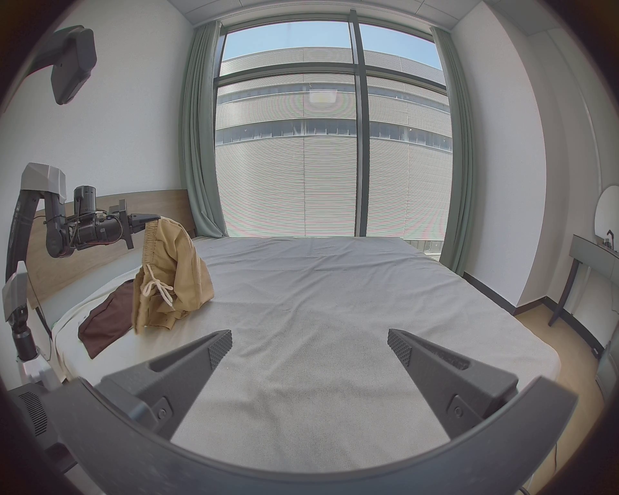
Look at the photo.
the surface at 361,129 depth from viewpoint ... 4.0 feet.
measured distance the surface at 308,329 to the surface at 234,228 ... 4.6 feet.
depth to the surface at 272,225 ... 5.2 feet.
the surface at 380,362 ↔ the surface at 361,129 distance ... 5.2 feet.
farther from camera (the surface at 308,329 vs the surface at 376,127) ... The surface at 376,127.
depth to the surface at 234,228 ... 5.1 feet.
